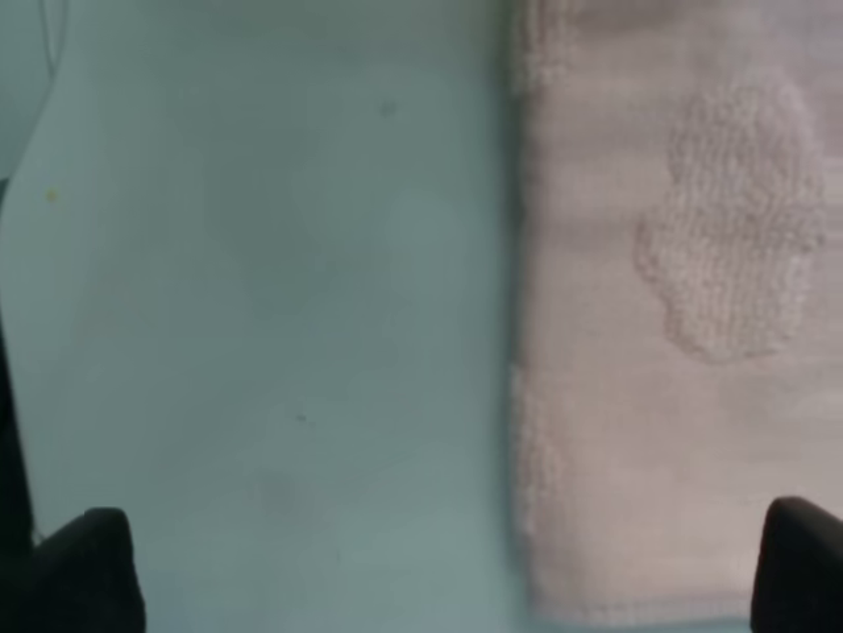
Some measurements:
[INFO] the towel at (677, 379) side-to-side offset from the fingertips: right by 4.6 cm
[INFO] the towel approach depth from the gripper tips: 3.4 cm
